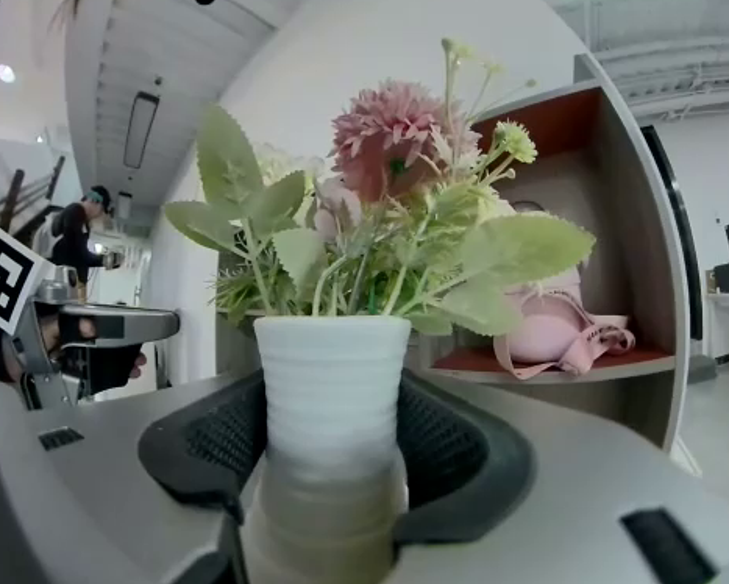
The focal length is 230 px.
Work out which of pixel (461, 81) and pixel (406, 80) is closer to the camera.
Pixel (461, 81)
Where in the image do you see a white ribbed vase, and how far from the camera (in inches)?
(333, 413), 3.4 inches
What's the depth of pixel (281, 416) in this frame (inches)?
3.5 inches
